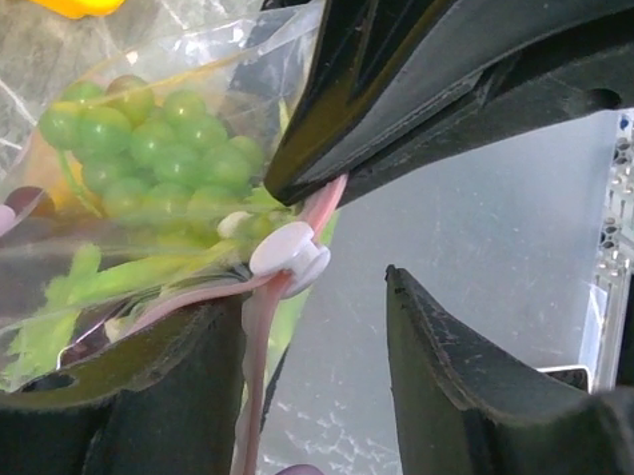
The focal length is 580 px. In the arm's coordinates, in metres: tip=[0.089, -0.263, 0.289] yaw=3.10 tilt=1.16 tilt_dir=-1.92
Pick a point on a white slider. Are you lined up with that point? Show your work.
White slider: pixel (287, 252)
Going straight down, the gripper lands at: (87, 295)
Gap right in the picture ~ -0.020 m (as if seen from straight overhead; perspective puts the point's pixel right of the landing spot)
Gap up in the picture ~ 0.004 m
Picture right, in the arm's axes = (cos(yaw), sin(yaw)) = (cos(3.10), sin(3.10)) = (-0.999, 0.042)
Picture up, in the arm's axes = (-sin(yaw), cos(yaw)) = (-0.042, -0.999)
Move = gap right * picture right + gap up * picture up = -0.020 * (-0.999, 0.042) + 0.004 * (-0.042, -0.999) = (0.020, -0.005) m
New position = tip + move = (0.089, -0.263) + (0.020, -0.005) = (0.109, -0.268) m
Distance to move = sqrt(0.020**2 + (-0.005)**2) = 0.021 m
Lined up (within 0.02 m)? 0.021 >= 0.02, so no
